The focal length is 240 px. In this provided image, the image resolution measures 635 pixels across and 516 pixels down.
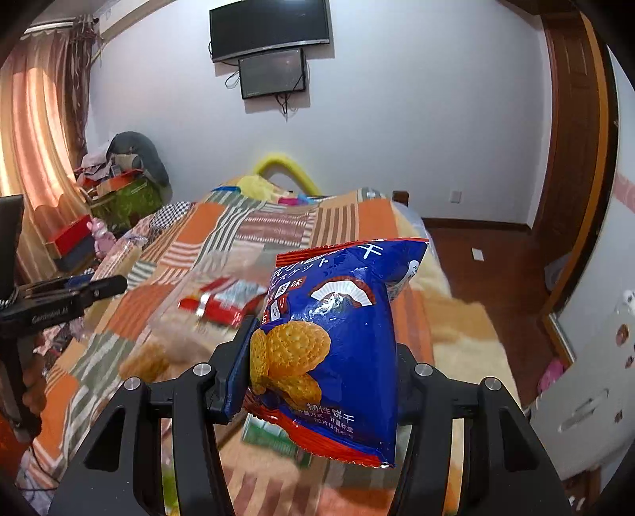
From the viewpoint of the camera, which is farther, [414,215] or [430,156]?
[430,156]

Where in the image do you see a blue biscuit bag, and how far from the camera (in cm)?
(337, 349), 7.2 cm

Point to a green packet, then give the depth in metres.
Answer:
(266, 433), 0.166 metres

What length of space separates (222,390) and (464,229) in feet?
6.475

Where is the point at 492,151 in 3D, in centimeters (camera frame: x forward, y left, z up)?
(124.9, -129.0, 80.0)

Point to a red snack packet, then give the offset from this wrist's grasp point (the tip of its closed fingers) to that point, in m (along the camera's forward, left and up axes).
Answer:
(222, 306), offset (0.135, 0.101, -0.011)

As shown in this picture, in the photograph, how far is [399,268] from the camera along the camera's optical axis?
3.55 inches

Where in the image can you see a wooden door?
(576,139)

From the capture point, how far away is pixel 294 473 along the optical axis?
0.150m

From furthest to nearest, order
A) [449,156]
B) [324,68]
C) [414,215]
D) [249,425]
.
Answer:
1. [449,156]
2. [324,68]
3. [414,215]
4. [249,425]

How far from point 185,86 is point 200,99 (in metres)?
0.168

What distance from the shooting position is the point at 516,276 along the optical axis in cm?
114.8

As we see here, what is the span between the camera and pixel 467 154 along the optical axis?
1307mm

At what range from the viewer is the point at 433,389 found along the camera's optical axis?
6.2 centimetres

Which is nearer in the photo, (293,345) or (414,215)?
(293,345)

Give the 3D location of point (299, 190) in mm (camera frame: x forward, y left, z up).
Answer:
(1591, 77, 492)

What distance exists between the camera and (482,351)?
0.220m

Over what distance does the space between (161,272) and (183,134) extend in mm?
1319

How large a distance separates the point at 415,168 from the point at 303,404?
1674mm

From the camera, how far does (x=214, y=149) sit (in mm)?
1452

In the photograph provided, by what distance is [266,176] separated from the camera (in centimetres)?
153.9
